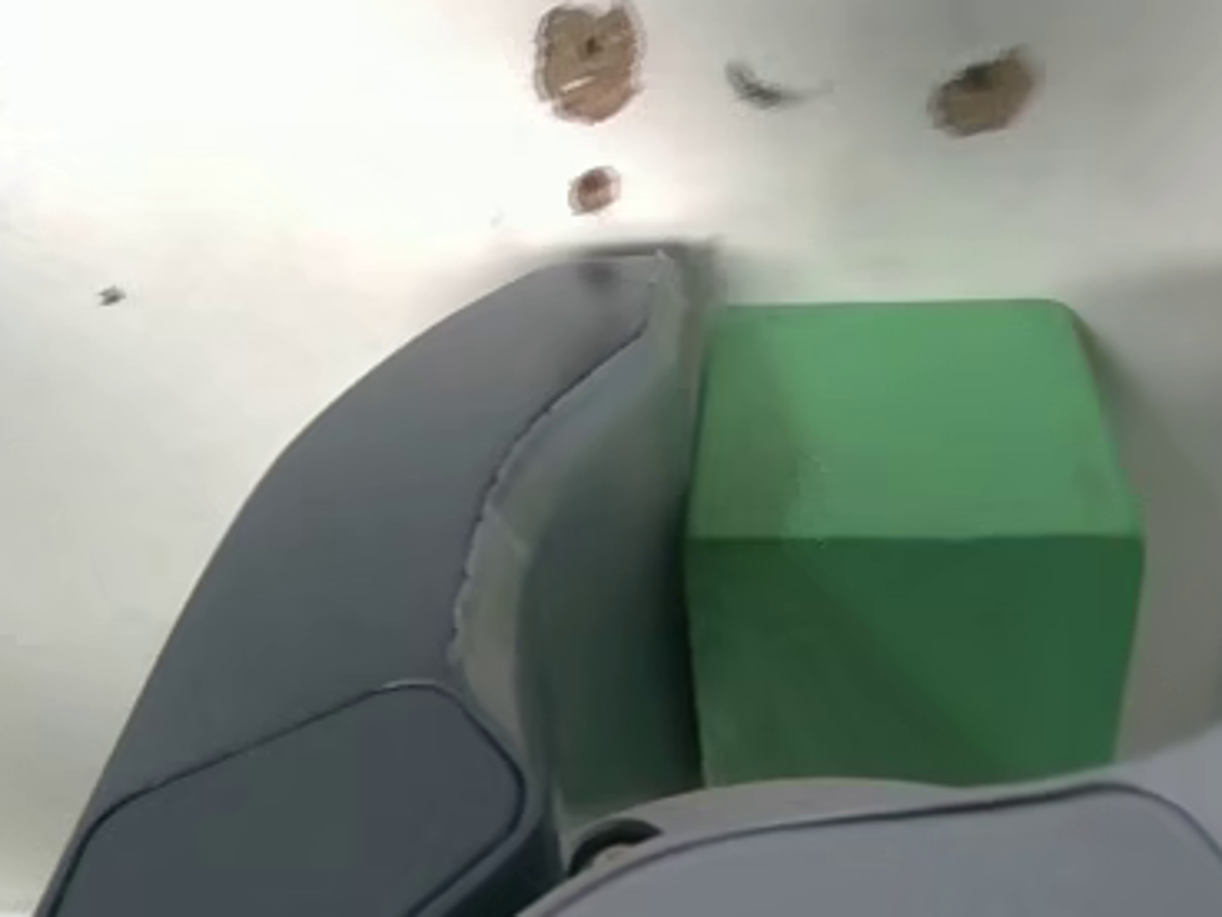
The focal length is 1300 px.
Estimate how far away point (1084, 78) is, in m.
0.13
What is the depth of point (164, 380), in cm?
15.6
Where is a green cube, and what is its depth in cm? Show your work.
Pixel: (914, 519)
Opposite edges: (689, 543), (1140, 543)
Apparent size = 1140 - 689 = 451 px
Physical size ≈ 3.8 cm
Depth = focal length × physical size / apparent size = 1300 × 3.8 / 451 = 11.0 cm
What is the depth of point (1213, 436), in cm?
14.6
